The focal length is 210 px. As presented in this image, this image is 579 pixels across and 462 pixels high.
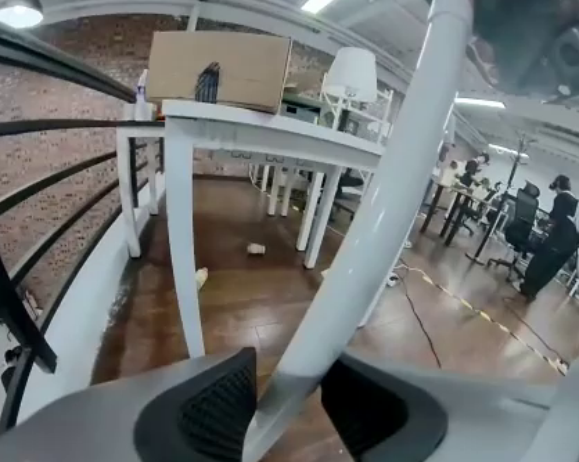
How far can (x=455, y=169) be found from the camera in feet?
8.965

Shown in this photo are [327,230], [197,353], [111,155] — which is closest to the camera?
[197,353]

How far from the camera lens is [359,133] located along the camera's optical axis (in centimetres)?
384.4

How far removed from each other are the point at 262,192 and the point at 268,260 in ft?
5.742

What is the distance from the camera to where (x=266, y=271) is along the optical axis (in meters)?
1.227

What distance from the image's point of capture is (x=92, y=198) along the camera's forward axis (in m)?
0.762

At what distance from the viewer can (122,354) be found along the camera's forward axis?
556 mm

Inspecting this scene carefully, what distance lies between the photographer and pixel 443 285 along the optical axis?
57.54 inches

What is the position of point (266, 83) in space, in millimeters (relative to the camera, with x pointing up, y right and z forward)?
(251, -37, 318)

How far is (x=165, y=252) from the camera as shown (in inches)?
47.26

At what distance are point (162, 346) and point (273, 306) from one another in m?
0.520

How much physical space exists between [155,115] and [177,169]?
2.734 ft

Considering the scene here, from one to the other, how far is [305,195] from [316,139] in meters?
2.491

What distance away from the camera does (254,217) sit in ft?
6.533

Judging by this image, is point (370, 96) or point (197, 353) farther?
point (370, 96)

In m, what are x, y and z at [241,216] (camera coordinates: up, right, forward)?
(0.143, -0.455, 1.971)

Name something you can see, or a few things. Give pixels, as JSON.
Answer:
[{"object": "long white handle", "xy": [371, 205]}]

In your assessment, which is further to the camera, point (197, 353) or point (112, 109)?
point (112, 109)
